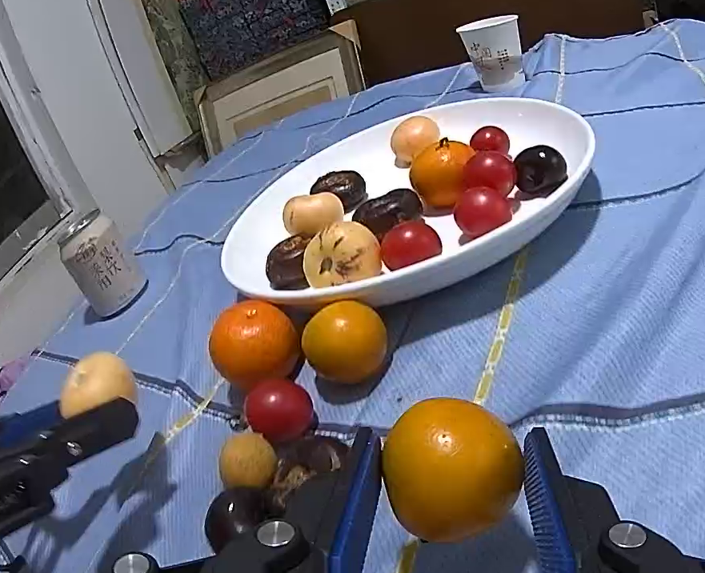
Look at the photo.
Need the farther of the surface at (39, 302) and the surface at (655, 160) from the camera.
the surface at (39, 302)

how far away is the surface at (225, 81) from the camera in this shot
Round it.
159 cm

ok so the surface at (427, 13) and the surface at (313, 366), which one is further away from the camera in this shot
the surface at (427, 13)

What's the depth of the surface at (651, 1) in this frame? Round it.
101 cm

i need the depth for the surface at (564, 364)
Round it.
18 cm

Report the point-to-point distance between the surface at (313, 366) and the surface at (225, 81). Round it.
162 cm

